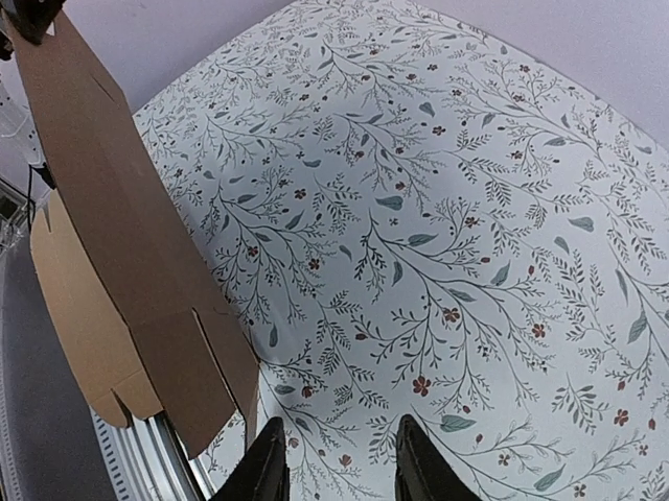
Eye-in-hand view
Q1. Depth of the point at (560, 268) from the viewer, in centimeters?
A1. Approximately 31.8 cm

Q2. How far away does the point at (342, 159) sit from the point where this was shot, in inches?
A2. Approximately 18.3 in

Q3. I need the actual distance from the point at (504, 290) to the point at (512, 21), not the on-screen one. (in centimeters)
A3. Approximately 42.6 cm

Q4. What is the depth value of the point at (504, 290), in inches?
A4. Approximately 12.9 in

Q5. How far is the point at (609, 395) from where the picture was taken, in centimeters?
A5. Approximately 25.0 cm

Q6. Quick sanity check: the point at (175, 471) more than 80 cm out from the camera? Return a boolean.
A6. False

